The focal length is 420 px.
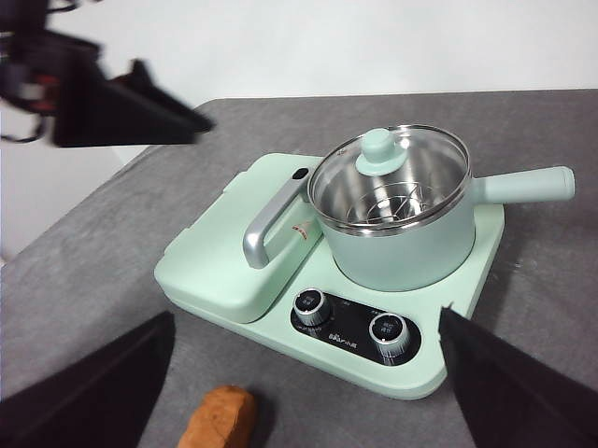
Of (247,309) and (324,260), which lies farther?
(324,260)

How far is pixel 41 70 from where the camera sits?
0.877 feet

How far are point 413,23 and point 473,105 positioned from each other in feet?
0.576

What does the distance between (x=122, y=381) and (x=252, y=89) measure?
1.021 metres

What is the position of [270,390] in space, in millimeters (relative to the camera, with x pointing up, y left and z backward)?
(-177, 38, -445)

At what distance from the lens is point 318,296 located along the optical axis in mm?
416

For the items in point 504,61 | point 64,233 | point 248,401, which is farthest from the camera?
point 64,233

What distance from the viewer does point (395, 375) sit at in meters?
0.355

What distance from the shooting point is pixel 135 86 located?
12.19 inches

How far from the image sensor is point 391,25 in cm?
75.6

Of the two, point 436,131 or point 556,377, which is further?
point 436,131

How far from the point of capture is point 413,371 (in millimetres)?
353

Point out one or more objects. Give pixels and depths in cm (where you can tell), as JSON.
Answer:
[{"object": "glass lid", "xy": [392, 177]}, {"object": "mint-green small steamer", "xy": [402, 252], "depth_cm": 37.6}]

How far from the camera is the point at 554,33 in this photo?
629mm

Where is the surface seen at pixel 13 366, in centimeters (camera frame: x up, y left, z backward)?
(-20.3, 41.2, -59.2)

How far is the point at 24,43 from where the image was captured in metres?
0.267

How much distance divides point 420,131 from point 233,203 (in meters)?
0.259

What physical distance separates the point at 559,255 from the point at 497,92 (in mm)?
374
